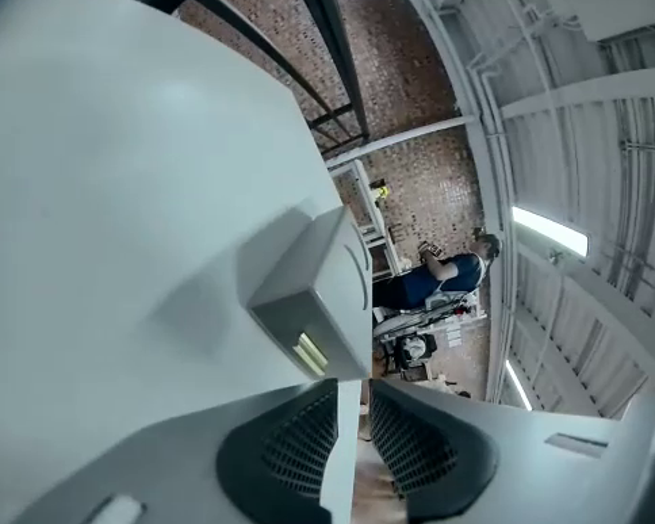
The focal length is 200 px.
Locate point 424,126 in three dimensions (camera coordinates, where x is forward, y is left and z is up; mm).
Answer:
(2235, -1183, 1791)

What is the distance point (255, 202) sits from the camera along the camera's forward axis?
0.223 metres

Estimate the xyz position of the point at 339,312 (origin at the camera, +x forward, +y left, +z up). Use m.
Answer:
(0.154, -0.008, -0.038)

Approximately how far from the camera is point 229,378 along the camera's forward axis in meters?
0.122

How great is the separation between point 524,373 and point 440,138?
480.9 centimetres

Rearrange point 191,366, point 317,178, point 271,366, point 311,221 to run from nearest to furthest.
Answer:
point 191,366, point 271,366, point 311,221, point 317,178

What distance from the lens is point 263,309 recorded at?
0.146 metres

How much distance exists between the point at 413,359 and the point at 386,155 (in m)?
3.114

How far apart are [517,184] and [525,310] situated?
2.258 meters

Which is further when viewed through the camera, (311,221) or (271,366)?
(311,221)

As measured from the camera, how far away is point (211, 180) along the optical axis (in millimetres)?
174

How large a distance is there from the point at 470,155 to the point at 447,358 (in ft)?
13.608

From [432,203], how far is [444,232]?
0.495 metres

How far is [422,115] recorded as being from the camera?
7.439 feet

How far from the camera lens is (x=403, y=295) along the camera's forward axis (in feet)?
4.324

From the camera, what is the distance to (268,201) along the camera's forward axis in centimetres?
24.8

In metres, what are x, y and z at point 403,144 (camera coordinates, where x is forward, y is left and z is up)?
(2.480, -0.986, 1.627)

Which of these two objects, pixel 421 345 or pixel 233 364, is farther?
pixel 421 345

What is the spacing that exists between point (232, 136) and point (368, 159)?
2.837 m

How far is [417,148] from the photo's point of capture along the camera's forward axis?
246.2 cm

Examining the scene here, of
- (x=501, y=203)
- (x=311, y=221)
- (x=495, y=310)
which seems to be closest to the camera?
(x=311, y=221)

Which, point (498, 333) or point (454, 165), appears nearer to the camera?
point (454, 165)

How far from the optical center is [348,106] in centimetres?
123.4
